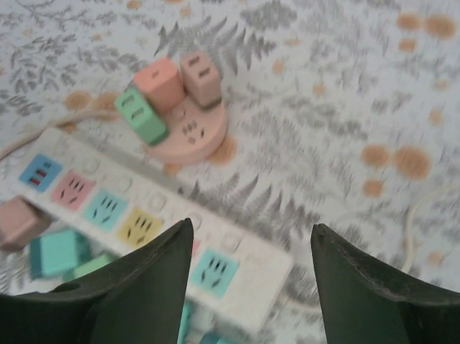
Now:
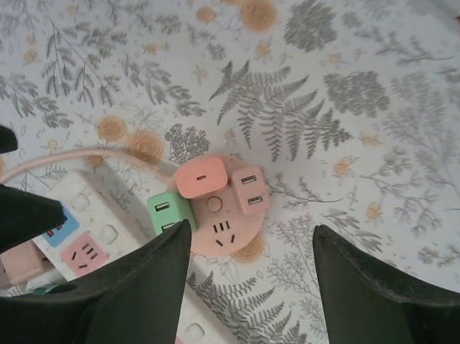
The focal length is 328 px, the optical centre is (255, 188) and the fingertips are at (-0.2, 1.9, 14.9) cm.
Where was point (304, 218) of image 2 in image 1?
[262, 112]
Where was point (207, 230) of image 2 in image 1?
[178, 134]
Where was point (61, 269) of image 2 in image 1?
[53, 209]
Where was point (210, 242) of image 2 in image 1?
[183, 143]
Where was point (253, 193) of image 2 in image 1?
[202, 70]
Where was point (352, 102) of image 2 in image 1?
[268, 22]
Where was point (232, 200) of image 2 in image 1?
[192, 105]
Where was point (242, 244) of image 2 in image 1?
[212, 135]
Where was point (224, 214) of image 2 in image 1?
[189, 118]
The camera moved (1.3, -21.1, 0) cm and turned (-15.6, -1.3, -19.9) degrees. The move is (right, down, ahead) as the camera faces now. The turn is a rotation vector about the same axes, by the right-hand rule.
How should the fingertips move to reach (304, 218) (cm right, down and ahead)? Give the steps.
In image 1: (262, 112)
Lens distortion: small
Without the rotation = (262, 112) rotated by (15.6, 1.3, 19.9) degrees = (315, 20)
Shift in y = 20 − 218 = -198 px
Pixels from centre = 20 − 188 = -168 px
Depth = (focal length × move down − pixels from centre × move ahead) ÷ shift = (328 × (-21.1) − (-168) × 0) ÷ (-198) = (-6920.8 − 0) ÷ (-198) = -6920.8 ÷ (-198) = 35.0 cm
Right of the camera = (x − centre x) × depth ÷ focal length = (304 − 255) × 35.0 ÷ 328 = 5.2 cm
Down from the camera = (y − centre y) × depth ÷ focal length = (218 − 188) × 35.0 ÷ 328 = 3.2 cm
Offset = (right, down, depth) − fingertips = (5.2, 3.2, 35.0) − (-0.2, 1.9, 14.9) = (5.4, 1.3, 20.1) cm
Would closing now pinch that exact spot? no
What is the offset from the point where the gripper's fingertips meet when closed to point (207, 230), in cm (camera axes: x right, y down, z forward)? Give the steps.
In image 1: (178, 134)
Lens distortion: small
Without the rotation = (178, 134) rotated by (15.6, 1.3, 19.9) degrees = (220, 13)
Shift in y = 13 − 230 = -217 px
Pixels from centre = 13 − 188 = -175 px
Depth = (focal length × move down − pixels from centre × move ahead) ÷ shift = (328 × (-21.1) − (-175) × 0) ÷ (-217) = (-6920.8 − 0) ÷ (-217) = -6920.8 ÷ (-217) = 31.9 cm
Right of the camera = (x − centre x) × depth ÷ focal length = (207 − 255) × 31.9 ÷ 328 = -4.7 cm
Down from the camera = (y − centre y) × depth ÷ focal length = (230 − 188) × 31.9 ÷ 328 = 4.1 cm
Offset = (right, down, depth) − fingertips = (-4.7, 4.1, 31.9) − (-0.2, 1.9, 14.9) = (-4.5, 2.2, 17.0) cm
Would closing now pinch that exact spot? no
